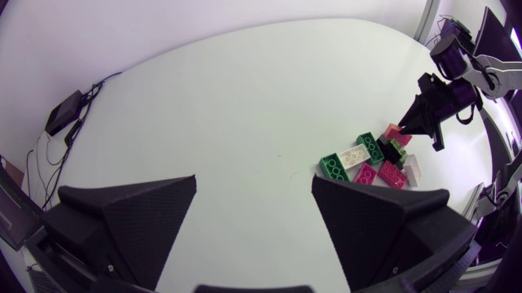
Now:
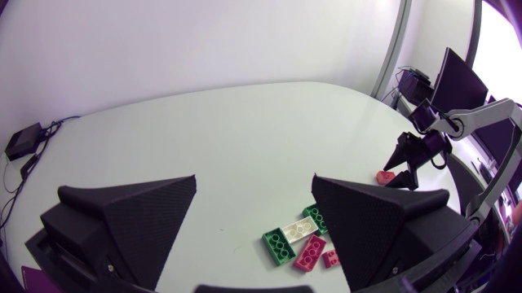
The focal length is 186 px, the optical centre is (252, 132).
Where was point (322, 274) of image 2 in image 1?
hidden
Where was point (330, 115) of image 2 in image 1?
[377, 51]
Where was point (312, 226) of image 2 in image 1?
[365, 154]
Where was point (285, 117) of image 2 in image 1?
[333, 50]
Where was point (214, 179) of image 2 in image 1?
[270, 107]
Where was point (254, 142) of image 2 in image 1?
[305, 72]
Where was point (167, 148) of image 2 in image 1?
[220, 82]
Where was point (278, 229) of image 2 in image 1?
[335, 155]
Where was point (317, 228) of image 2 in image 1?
[369, 156]
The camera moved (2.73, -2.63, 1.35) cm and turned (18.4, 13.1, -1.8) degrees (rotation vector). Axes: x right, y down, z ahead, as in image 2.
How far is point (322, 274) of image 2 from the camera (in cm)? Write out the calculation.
Match in image 1: hidden, so can't triangulate
Estimated depth ≈ 23.3 cm
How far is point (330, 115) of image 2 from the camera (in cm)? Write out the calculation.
Match in image 1: (377, 51)
Lens distortion: too large to triangulate
Estimated depth ≈ 64.3 cm
